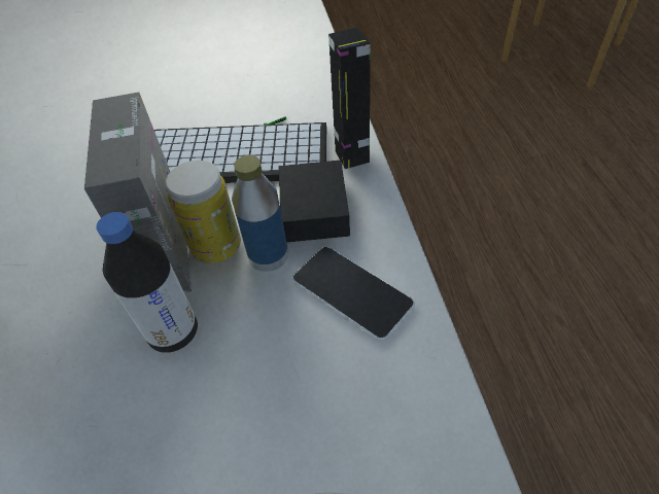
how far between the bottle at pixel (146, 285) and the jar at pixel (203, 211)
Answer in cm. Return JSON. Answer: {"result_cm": 13.4}
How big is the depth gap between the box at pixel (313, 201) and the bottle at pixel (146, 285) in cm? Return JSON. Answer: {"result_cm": 18.9}
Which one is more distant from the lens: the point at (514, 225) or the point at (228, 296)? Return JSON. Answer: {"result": "point at (514, 225)"}
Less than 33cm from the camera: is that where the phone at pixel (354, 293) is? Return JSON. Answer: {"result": false}
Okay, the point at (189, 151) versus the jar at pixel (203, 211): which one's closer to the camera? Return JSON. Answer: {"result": "jar at pixel (203, 211)"}
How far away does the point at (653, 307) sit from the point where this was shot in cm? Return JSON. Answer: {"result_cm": 146.9}
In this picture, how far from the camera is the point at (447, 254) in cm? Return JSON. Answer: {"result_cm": 162.9}
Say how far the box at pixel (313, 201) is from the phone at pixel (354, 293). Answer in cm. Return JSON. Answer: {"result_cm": 14.7}
